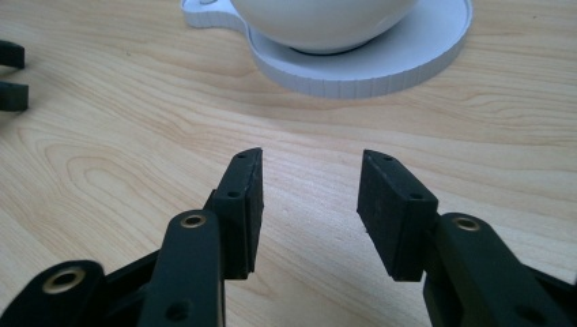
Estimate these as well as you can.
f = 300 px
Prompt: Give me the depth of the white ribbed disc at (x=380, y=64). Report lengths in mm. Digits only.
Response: 188

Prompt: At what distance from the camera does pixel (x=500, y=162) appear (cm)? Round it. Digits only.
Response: 15

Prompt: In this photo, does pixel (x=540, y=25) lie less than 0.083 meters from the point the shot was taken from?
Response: No

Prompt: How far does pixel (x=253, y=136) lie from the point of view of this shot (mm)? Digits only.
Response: 189

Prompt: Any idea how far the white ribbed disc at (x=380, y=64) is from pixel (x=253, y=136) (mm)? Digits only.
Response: 93

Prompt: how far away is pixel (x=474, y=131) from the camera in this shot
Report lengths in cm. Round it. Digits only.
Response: 16

